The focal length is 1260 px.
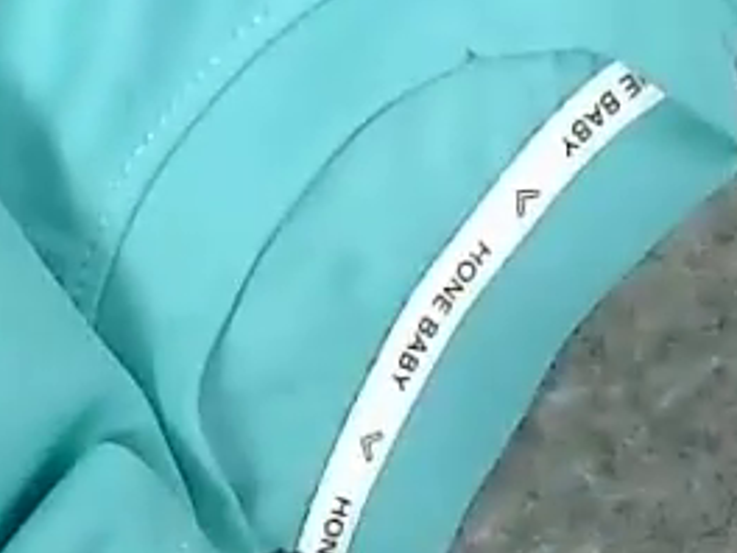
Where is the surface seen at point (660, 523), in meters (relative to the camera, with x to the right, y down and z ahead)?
(0.052, 0.044, 0.225)

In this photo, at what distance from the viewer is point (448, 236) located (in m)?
0.21

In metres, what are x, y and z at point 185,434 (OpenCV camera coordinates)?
(-0.030, 0.026, 0.205)

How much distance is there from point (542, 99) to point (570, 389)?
0.05 metres

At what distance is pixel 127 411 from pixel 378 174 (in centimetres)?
5.6

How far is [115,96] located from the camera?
199 millimetres

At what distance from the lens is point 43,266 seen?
0.635 ft

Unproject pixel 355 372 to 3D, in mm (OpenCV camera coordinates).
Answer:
(-2, 16, 211)

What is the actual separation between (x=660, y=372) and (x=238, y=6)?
0.10 meters

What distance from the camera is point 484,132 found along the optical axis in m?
0.21

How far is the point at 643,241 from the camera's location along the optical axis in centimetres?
21.9

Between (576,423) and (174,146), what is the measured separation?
8.3 cm

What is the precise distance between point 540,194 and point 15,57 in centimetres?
8.6

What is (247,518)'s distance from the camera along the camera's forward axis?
0.685 feet

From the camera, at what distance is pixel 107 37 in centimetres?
19.8

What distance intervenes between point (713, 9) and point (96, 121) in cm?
10.4

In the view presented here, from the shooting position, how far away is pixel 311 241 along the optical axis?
20.7cm

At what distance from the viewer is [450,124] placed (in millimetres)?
210
